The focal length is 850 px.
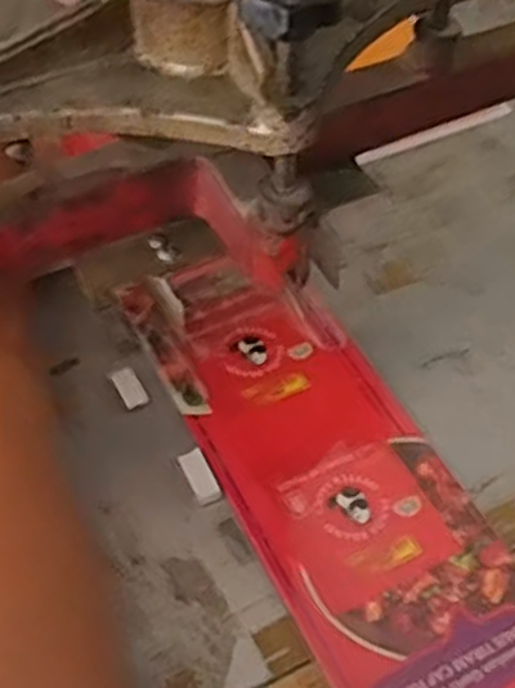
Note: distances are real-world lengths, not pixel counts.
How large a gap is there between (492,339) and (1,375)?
0.268m

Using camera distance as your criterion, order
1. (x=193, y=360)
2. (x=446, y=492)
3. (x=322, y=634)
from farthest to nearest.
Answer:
(x=193, y=360) > (x=446, y=492) > (x=322, y=634)

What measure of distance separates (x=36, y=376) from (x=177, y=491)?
89 mm

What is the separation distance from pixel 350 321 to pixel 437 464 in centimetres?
10.1

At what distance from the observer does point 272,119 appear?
1.017ft

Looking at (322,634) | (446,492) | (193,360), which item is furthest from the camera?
(193,360)

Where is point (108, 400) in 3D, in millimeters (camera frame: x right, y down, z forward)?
(-80, 30, 455)

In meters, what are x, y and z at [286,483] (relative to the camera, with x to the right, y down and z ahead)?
(0.014, 0.070, 0.419)

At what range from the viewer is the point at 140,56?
33.7 centimetres

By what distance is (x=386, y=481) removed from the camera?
0.420m

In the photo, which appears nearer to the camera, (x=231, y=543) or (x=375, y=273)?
(x=231, y=543)

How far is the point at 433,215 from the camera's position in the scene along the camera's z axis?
21.55 inches

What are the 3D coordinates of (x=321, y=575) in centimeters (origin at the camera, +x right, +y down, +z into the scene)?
(3.0, 10.7, 39.0)

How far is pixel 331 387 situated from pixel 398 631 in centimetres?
13.6

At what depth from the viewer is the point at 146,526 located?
41.2 centimetres

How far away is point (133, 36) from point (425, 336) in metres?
0.237

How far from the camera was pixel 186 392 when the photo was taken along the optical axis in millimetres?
454

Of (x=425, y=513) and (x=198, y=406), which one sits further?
(x=198, y=406)

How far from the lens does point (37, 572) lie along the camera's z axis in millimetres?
321

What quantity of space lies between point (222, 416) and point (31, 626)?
167 mm

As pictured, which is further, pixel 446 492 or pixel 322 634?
pixel 446 492

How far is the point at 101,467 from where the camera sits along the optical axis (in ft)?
1.419

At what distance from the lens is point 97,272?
0.411 meters
